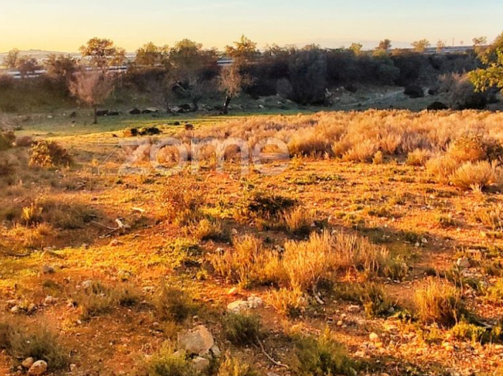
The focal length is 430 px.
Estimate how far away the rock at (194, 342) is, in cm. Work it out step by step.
Opposite edges: (177, 340), (214, 340)
Actual size ~ 34.2 cm
Apparent size = 214 - 177 = 37 px
Depth = focal length * actual size / apparent size = 430 * 34.2 / 37 = 397.5 cm
